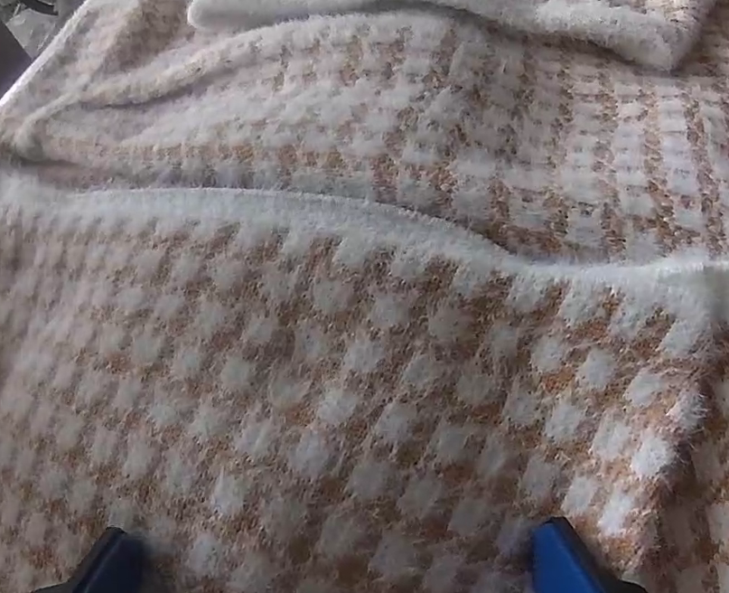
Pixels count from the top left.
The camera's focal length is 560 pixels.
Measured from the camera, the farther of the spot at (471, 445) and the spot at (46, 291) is the spot at (46, 291).
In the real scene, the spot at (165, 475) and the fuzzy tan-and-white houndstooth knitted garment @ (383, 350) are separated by 54 mm, point to point.
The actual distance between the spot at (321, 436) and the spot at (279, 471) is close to 11 mm.
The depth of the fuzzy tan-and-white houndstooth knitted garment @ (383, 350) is 117 mm.
